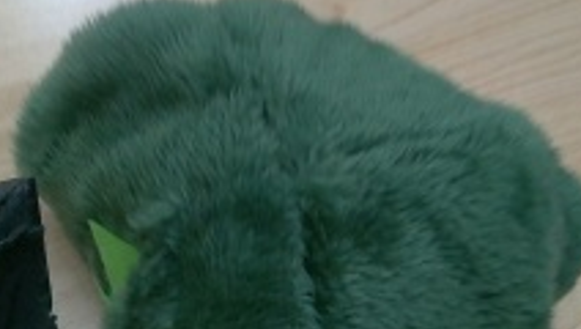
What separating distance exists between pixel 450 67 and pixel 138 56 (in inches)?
5.68

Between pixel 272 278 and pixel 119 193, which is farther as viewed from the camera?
pixel 119 193

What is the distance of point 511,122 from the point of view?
11.8 centimetres

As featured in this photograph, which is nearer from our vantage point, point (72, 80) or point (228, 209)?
point (228, 209)

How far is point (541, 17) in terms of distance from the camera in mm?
263

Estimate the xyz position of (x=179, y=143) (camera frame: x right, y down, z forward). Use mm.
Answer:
(-21, -4, 114)

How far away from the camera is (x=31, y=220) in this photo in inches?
3.28

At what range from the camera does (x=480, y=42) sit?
24.6 centimetres

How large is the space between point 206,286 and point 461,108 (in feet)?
0.202

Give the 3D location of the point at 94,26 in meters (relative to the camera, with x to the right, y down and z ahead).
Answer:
(-0.044, -0.031, 0.133)

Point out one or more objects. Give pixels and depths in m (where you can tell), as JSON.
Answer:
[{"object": "small light-green tag", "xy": [113, 259]}, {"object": "green plush toy", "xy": [316, 272], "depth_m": 0.098}]

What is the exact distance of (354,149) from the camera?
110 millimetres

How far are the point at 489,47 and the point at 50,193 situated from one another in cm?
18.1

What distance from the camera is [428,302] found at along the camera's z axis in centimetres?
9.7

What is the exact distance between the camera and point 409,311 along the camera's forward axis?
0.096m

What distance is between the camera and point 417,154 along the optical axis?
108 mm

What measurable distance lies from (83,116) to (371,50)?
68mm
